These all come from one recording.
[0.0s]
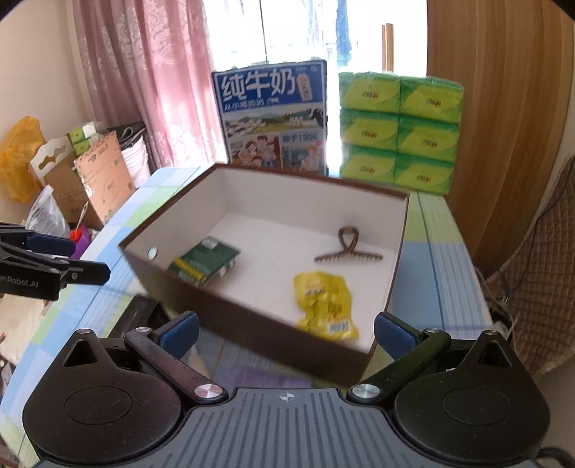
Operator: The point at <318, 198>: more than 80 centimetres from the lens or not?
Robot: No
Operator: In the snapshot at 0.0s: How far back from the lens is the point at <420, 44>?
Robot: Approximately 44.5 centimetres.
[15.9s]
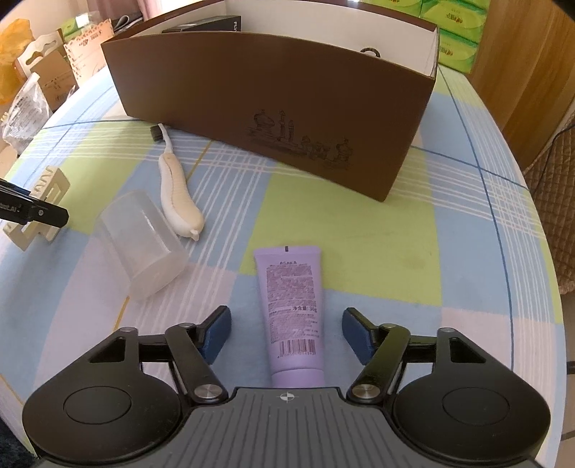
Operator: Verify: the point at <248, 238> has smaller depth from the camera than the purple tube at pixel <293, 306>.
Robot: No
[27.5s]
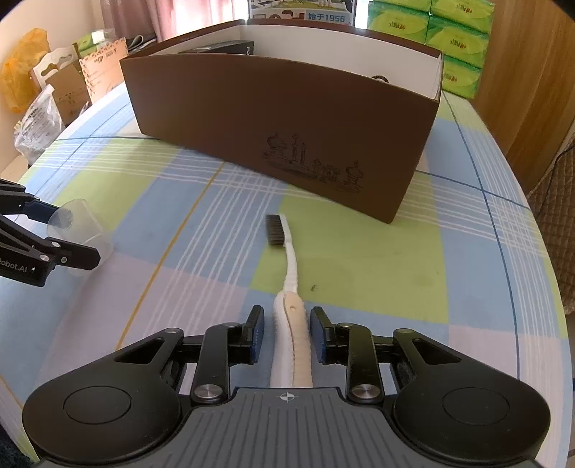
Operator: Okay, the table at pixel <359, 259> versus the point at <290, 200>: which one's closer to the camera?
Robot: The table at pixel <359, 259>.
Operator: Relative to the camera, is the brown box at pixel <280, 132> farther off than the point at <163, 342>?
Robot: Yes
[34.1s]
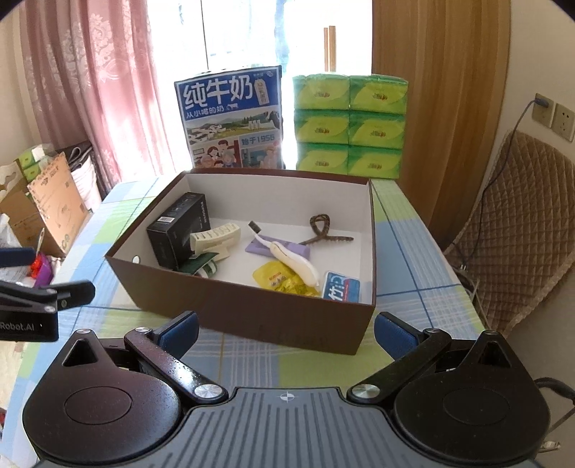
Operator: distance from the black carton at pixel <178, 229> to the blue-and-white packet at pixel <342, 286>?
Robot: I'd say 25.9 centimetres.
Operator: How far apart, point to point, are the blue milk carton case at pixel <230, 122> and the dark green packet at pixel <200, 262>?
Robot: ~30.8 centimetres
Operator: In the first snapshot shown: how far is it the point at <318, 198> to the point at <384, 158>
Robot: Somewhere around 22.4 centimetres.
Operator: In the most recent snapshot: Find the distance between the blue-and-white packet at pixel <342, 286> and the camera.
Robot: The depth is 34.6 centimetres.
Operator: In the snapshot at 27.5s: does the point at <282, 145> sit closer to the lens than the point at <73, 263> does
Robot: No
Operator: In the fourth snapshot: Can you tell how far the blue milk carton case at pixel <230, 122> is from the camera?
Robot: The blue milk carton case at pixel <230, 122> sits about 51.1 centimetres away.
